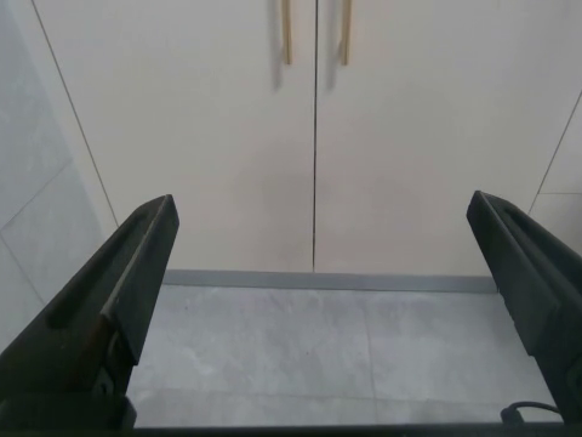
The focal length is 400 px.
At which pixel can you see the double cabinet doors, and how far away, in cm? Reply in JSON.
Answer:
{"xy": [315, 134], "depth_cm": 67.4}

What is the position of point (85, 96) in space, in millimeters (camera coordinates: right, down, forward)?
(-338, -200, 655)

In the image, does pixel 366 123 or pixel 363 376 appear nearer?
pixel 366 123

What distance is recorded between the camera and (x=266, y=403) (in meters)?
0.80

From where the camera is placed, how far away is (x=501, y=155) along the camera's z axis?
675mm

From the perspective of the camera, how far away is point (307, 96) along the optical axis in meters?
0.63

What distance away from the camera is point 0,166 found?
57.0 centimetres

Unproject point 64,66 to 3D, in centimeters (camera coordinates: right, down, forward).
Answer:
(-35.6, -23.9, 62.6)

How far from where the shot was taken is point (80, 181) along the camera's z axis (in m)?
0.76

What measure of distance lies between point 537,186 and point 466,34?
1.054 ft

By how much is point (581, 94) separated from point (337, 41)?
387 mm

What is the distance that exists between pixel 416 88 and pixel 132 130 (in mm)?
476

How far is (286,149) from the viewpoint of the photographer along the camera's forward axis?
2.283ft

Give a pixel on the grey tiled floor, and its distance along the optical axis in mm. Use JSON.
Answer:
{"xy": [309, 352], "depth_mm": 872}

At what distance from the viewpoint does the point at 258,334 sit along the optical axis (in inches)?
35.70

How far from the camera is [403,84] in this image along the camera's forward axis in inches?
24.03

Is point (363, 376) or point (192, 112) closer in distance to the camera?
point (192, 112)

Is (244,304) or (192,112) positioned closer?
(192,112)

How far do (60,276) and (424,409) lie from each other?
735 millimetres
